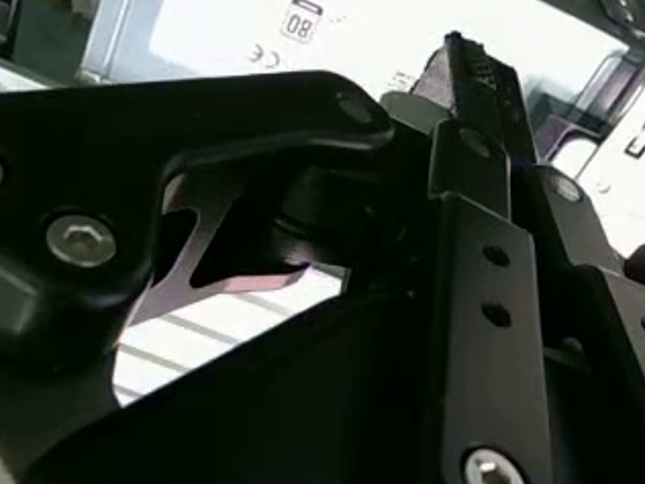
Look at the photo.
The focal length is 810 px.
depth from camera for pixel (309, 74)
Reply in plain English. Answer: About 4.6 inches from the camera.
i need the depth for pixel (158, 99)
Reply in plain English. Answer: Depth: 3.9 inches.
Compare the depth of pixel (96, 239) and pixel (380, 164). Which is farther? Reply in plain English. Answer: I'd go with pixel (380, 164).
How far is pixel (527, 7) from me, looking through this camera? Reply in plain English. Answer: Looks like 7.9 inches.
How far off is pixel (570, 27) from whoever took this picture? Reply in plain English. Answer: Depth: 8.0 inches.
